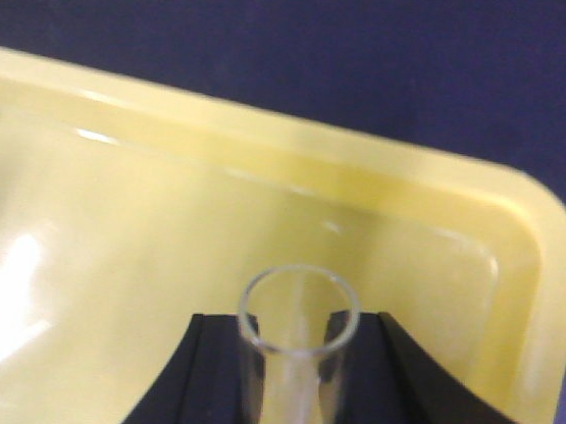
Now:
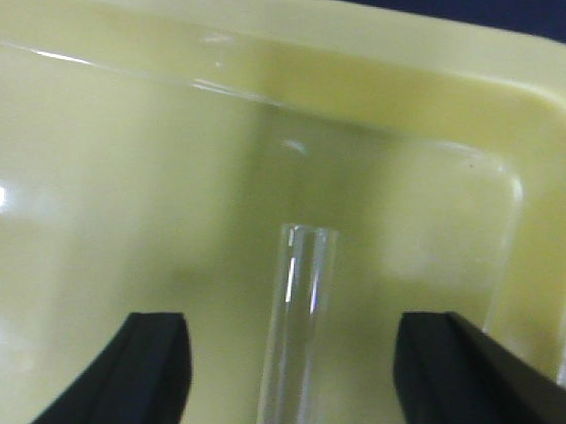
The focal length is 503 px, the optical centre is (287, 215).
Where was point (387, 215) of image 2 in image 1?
[398, 281]
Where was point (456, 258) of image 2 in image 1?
[449, 315]
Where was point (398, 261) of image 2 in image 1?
[405, 316]
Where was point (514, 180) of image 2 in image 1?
[491, 260]
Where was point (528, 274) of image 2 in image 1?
[499, 328]
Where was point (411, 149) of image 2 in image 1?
[417, 233]
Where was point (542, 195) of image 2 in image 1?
[509, 271]
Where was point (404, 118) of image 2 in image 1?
[412, 211]
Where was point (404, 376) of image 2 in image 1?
on the gripper
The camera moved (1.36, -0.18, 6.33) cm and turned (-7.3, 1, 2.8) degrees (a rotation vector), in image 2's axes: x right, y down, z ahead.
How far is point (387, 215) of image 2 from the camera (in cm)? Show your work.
Same point in image 1: (398, 281)
Lens distortion: small
With the camera's turn undone = (398, 281) rotated by (7.3, -1, -2.8) degrees = (389, 211)
Parallax in y = 211 - 215 = -4 px, too small to triangulate
Estimated depth: about 17.3 cm
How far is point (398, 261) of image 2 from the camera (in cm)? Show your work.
Same point in image 1: (405, 316)
Lens distortion: small
With the camera's turn undone = (405, 316) rotated by (7.3, -1, -2.8) degrees = (397, 245)
Parallax in y = 245 - 261 = -16 px
Pixels from centre = 245 - 215 = 30 px
Depth = (focal length * move down - pixels from centre * move ahead) / parallax = (503 * (-0.18) - 30 * 6.33) / (-16) = (-90.54 - 189.9) / (-16) = -280.44 / (-16) = 17.5 cm
